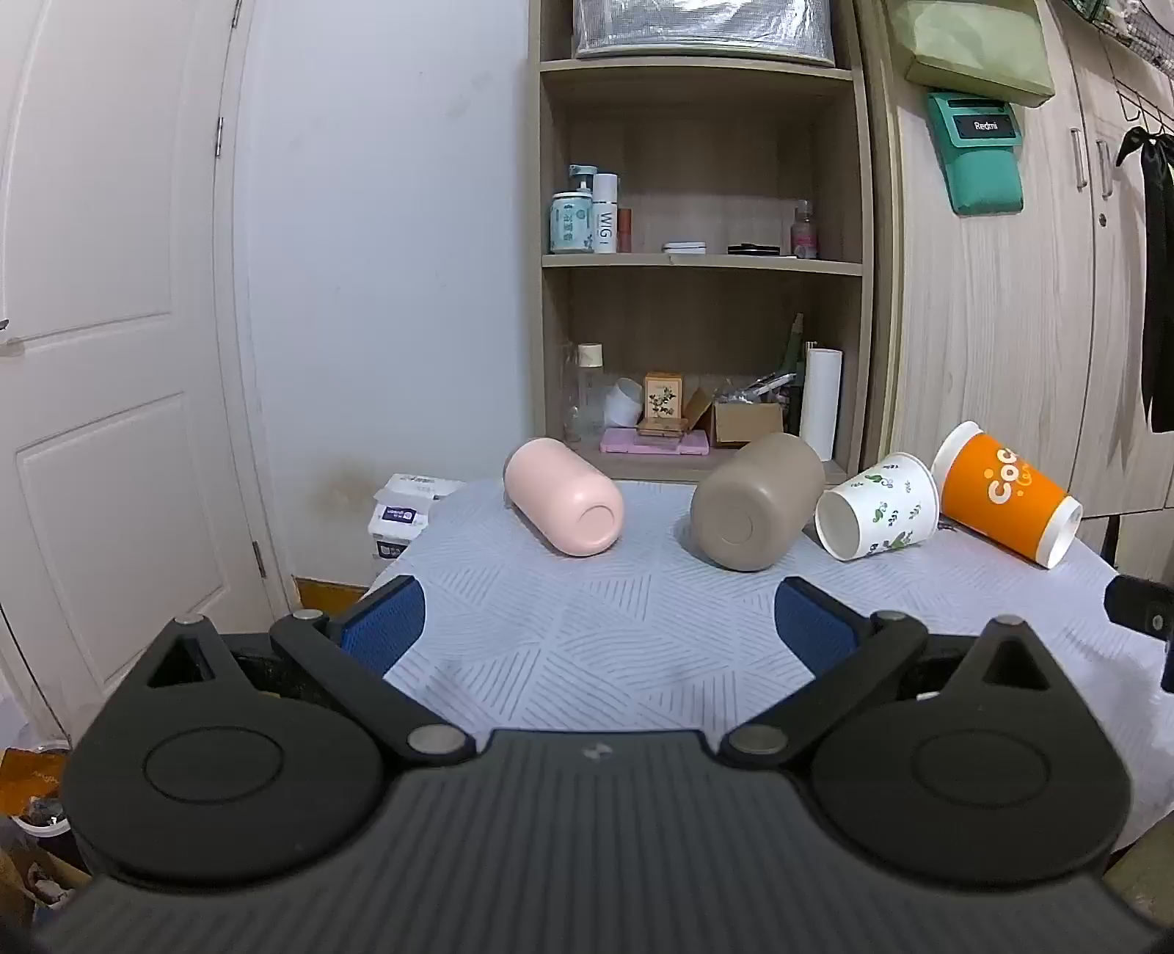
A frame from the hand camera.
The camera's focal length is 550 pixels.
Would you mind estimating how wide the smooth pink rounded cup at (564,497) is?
5.9 cm
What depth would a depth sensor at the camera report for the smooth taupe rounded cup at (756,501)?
32.7 cm
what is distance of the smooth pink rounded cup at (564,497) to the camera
36.1 cm
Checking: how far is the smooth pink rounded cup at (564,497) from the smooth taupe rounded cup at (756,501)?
12.4 cm
